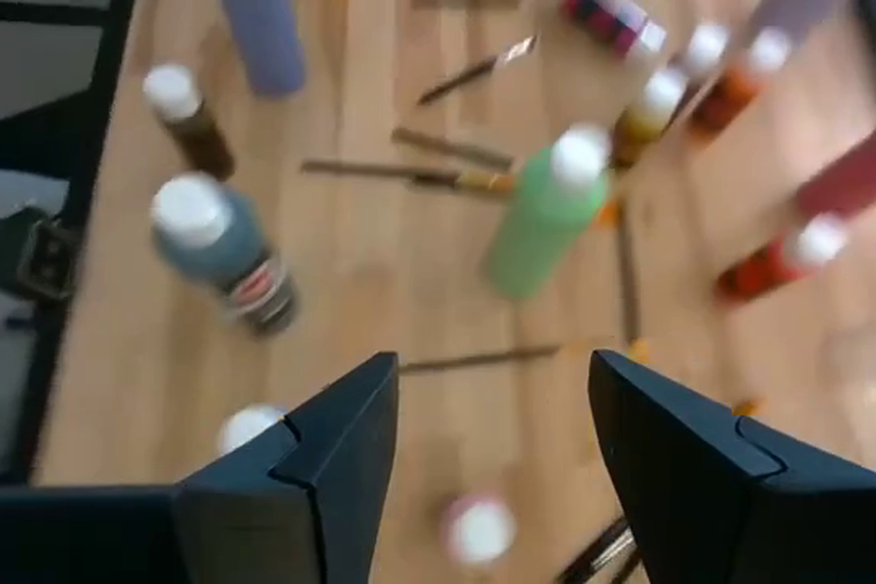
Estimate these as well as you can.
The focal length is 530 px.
How wide does the hand have to open to take the white cap @ (x=190, y=211)? No need to be exact. Write numbers in words.

thirty-two millimetres

I need to know which of the teal bottle @ (x=562, y=184) and the white cap @ (x=190, y=211) is farther from the camera.

the teal bottle

